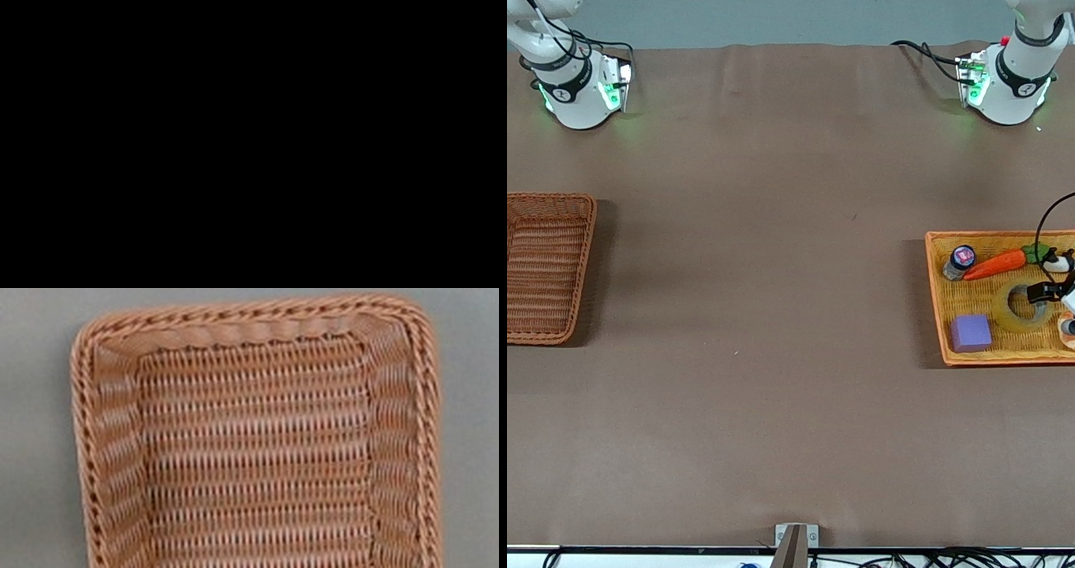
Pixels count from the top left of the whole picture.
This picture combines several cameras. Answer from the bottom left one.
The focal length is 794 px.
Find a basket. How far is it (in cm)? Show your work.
Location: (93, 536)
Opposite edges: (89, 548), (438, 526)
Span in the image = √((438 - 89)² + (548 - 526)²) = 350 px
Physical span ≈ 24.3 cm
Depth = focal length × physical span / span in the image = 794 × 24.3 / 350 = 55.1 cm
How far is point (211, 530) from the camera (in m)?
0.60
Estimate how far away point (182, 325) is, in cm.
53.5
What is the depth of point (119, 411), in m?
0.57
